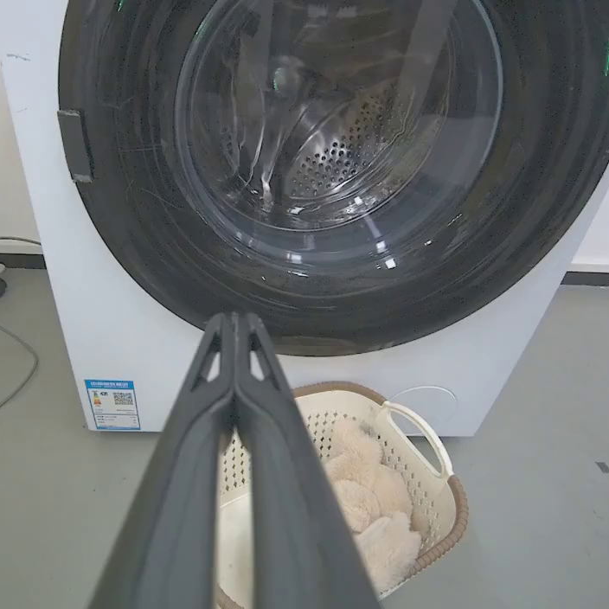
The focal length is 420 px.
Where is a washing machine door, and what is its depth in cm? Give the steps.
Pixel: (125, 216)
Opposite edges: (72, 178), (599, 178)
Span in the image = 599 - 72 = 527 px
Real span: about 49.3 cm
Distance from the camera = focal length * real span / span in the image = 420 * 49.3 / 527 = 39.3 cm
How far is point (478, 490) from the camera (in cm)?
63.1
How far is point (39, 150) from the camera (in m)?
0.409
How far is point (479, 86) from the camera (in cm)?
39.6
